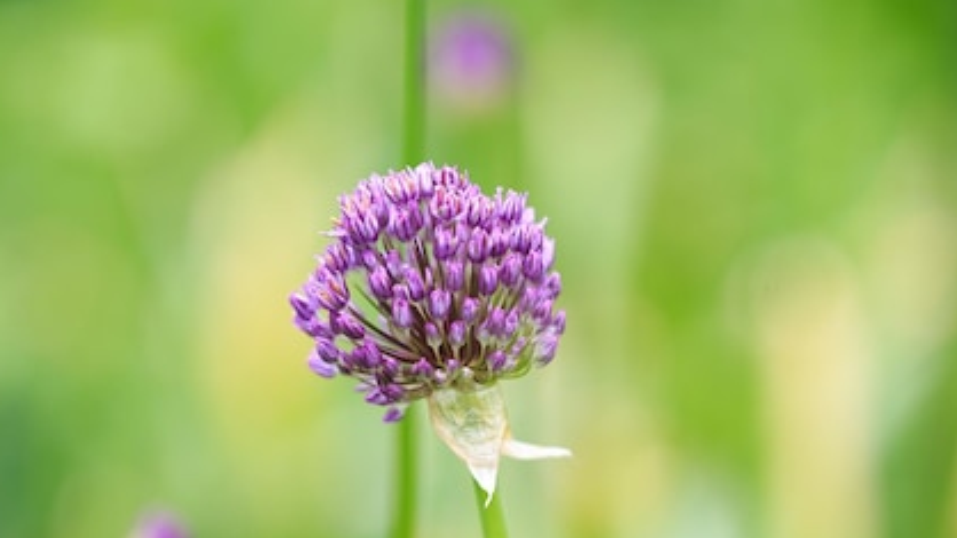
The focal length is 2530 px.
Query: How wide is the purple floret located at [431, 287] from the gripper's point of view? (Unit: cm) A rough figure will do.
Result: 6 cm
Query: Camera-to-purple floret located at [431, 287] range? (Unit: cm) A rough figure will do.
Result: 55 cm
